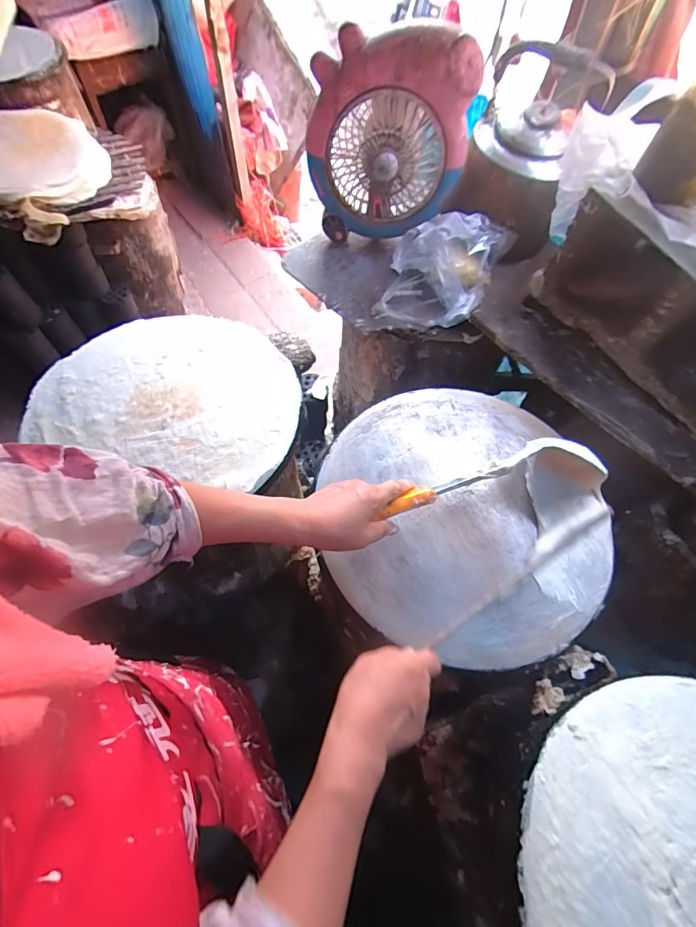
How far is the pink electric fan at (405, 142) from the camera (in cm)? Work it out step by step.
Edge pixels: (397, 23), (397, 237)
True size ≈ 34.2 cm
Size in pixels = 237 - 23 = 214 px
Focal length ≈ 440 px
Distance = focal length * true size / size in pixels = 440 * 34.2 / 214 = 70.3 cm
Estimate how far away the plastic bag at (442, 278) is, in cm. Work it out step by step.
Edge pixels: (471, 214), (410, 329)
True size ≈ 21.7 cm
Size in pixels = sqrt((471 - 410)^2 + (329 - 214)^2) = 130 px
Distance = focal length * true size / size in pixels = 440 * 21.7 / 130 = 73.4 cm
